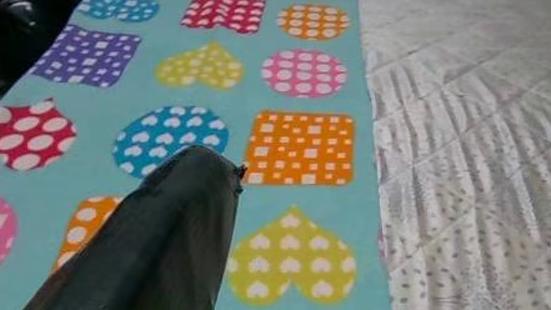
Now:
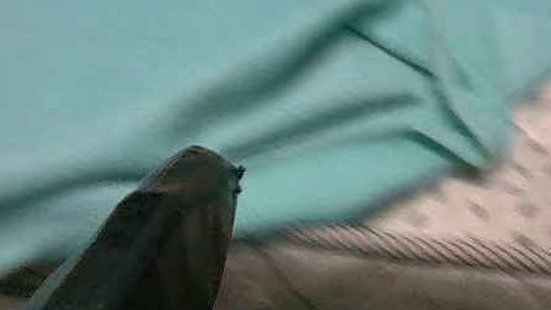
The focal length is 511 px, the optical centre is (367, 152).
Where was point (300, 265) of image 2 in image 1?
out of view
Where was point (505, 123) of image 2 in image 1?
out of view
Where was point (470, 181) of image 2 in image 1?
out of view
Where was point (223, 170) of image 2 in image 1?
on the gripper
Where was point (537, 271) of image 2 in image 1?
out of view
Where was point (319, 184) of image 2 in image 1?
out of view
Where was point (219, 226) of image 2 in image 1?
on the gripper
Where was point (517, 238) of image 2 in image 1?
out of view
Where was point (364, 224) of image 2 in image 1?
out of view
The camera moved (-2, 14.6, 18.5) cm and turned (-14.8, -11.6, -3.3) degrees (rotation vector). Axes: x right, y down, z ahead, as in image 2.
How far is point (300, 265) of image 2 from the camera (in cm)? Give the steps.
In image 1: out of view, so can't triangulate
Depth ≈ 22.7 cm
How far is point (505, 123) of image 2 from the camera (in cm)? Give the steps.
In image 1: out of view, so can't triangulate
Depth ≈ 26.8 cm
